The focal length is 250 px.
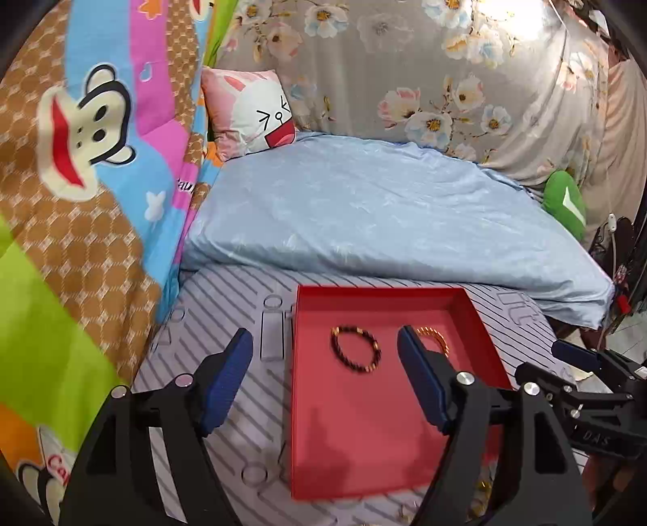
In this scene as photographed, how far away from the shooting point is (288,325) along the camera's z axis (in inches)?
12.34

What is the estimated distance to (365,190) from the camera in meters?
0.581

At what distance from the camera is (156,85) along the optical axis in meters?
0.288

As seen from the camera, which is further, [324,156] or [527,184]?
[527,184]

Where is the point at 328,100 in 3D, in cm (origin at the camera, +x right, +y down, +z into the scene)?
(2.2, -67.1, 87.3)

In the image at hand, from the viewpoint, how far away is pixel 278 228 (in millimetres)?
416

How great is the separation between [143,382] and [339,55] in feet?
3.652

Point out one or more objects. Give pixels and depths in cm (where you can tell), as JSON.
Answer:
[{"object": "gold chain bracelet", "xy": [436, 336]}, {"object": "dark beaded bracelet", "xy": [356, 349]}, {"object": "cartoon blanket", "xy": [81, 182]}, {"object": "pink cushion", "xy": [251, 109], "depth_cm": 66.4}, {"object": "green cushion", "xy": [564, 202]}]

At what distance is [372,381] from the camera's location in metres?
0.257

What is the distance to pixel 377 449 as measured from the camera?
19.4 centimetres

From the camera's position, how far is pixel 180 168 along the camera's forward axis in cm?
39.3

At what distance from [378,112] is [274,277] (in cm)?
89.2

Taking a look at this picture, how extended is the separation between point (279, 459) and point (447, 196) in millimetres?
714

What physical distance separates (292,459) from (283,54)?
1149 mm

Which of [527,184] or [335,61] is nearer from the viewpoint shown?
[335,61]

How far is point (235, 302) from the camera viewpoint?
33.6 centimetres

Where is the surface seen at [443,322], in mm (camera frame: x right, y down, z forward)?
(178, 88, 329)

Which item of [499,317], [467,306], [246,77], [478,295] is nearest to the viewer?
[467,306]
